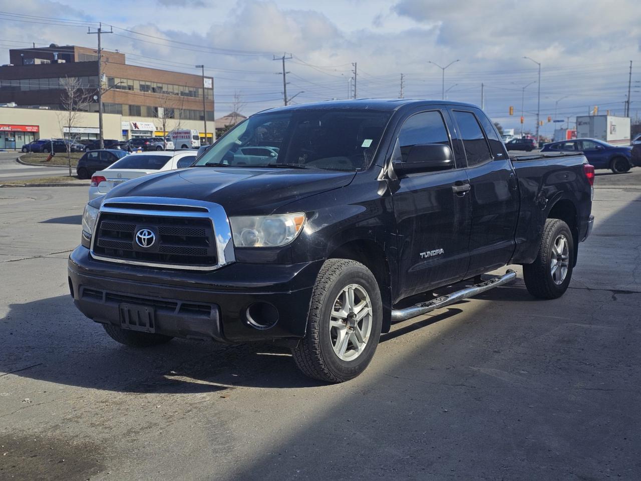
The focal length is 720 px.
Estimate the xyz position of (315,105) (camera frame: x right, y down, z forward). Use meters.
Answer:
(-0.04, -1.13, 6.03)

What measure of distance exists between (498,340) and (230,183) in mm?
2678

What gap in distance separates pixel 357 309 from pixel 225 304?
1.00m

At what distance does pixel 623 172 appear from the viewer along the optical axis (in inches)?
1315

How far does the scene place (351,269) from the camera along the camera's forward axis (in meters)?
4.70

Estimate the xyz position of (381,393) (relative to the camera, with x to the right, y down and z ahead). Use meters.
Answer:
(0.40, 0.99, 4.66)

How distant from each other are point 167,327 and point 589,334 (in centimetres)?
363

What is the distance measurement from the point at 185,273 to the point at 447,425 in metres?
1.80

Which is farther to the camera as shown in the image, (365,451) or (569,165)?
(569,165)

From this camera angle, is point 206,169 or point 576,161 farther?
point 576,161

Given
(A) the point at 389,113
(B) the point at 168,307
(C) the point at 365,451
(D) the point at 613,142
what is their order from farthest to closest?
1. (D) the point at 613,142
2. (A) the point at 389,113
3. (B) the point at 168,307
4. (C) the point at 365,451

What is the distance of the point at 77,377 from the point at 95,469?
157 centimetres

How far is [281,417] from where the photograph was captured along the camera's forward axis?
425 centimetres

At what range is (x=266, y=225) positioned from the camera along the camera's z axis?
173 inches

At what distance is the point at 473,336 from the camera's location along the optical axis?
6062 millimetres

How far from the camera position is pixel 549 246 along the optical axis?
7207 millimetres

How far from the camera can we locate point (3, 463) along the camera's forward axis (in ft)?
12.0

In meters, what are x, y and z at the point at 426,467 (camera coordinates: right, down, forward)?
(0.53, 1.13, 3.58)

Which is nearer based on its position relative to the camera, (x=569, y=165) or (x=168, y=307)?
(x=168, y=307)

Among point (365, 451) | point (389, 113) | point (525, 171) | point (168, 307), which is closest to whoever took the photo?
point (365, 451)

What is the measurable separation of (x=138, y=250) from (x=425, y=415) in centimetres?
205

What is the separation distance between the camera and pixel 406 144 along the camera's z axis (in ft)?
18.2

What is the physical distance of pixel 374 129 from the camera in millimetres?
5461
